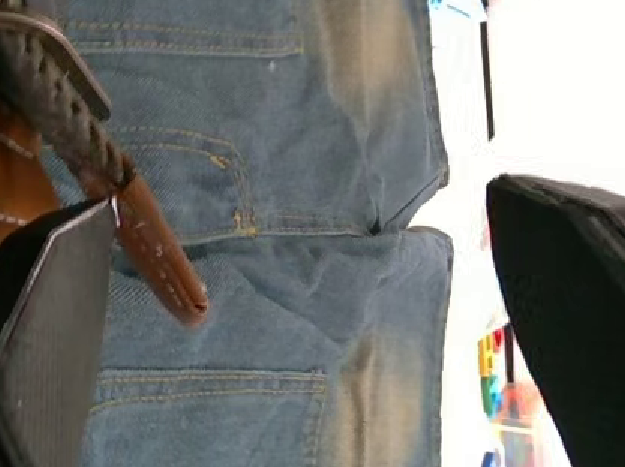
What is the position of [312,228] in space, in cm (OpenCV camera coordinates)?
(-0.1, -0.3, 33.0)

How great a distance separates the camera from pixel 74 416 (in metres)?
0.080

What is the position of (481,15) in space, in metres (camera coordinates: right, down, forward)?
(0.175, -0.227, 0.618)

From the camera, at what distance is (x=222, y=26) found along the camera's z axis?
0.272 metres

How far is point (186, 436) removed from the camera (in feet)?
0.779

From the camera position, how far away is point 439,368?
0.514 metres

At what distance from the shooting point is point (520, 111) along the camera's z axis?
0.697 metres

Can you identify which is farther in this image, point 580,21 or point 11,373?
point 580,21

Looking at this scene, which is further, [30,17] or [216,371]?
[216,371]

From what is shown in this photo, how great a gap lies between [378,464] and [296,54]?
269mm

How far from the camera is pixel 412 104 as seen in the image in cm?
47.6

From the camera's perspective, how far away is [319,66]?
35.1cm

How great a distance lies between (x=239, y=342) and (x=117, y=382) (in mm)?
71

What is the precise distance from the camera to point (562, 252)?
3.27 inches

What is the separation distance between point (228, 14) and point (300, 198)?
0.104 metres

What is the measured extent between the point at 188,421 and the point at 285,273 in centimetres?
9.2

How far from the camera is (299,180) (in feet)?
1.064

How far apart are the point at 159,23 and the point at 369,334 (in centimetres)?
22.2

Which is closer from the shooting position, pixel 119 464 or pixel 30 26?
pixel 30 26

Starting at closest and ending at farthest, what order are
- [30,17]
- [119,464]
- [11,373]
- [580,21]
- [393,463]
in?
1. [11,373]
2. [30,17]
3. [119,464]
4. [393,463]
5. [580,21]

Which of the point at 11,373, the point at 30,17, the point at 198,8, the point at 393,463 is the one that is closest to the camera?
the point at 11,373

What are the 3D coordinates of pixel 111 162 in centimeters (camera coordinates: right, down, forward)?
(-4.0, -1.4, 11.5)
